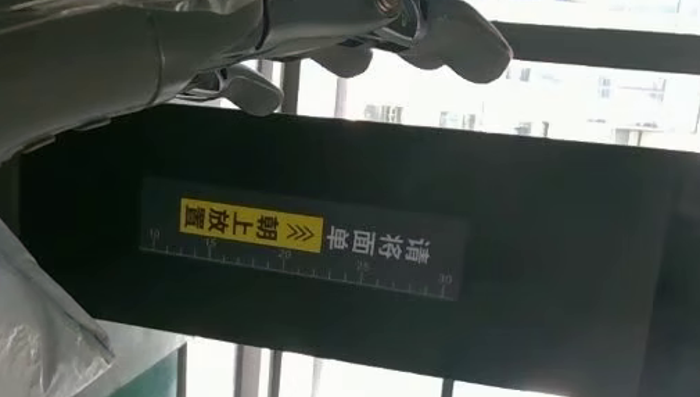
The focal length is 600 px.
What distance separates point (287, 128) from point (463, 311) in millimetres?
147

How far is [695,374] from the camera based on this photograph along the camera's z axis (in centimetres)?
32.8

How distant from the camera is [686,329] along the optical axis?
0.33m

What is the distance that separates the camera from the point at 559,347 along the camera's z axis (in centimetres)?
33.4

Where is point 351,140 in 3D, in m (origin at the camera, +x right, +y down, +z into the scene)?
(0.001, -0.033, 0.344)

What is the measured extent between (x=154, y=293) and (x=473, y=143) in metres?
0.22

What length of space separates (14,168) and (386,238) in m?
0.25

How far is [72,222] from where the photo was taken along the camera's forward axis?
388 mm

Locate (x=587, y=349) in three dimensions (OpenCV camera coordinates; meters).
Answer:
(0.134, 0.085, 0.332)

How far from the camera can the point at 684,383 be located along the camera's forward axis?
1.080ft

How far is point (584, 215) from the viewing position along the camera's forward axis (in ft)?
1.07

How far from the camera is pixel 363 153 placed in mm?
343

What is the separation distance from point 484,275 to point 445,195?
51 mm

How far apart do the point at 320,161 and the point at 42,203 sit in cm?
19.1

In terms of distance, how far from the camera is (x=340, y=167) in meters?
0.35

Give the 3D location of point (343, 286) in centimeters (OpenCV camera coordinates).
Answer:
(-0.4, 5.2, 35.3)

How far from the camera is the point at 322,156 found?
34.9 centimetres

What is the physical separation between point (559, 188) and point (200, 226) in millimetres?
213
